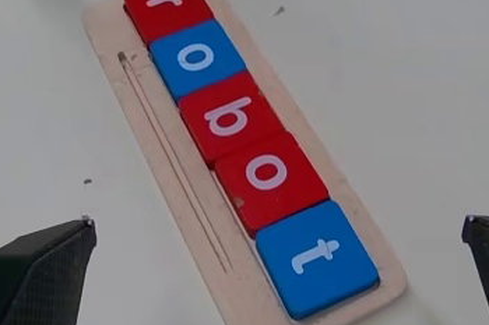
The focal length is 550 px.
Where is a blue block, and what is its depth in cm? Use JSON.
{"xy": [319, 262], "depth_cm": 17.9}
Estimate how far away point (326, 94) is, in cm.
22.1
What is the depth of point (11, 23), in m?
0.251
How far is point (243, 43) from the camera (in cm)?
23.5
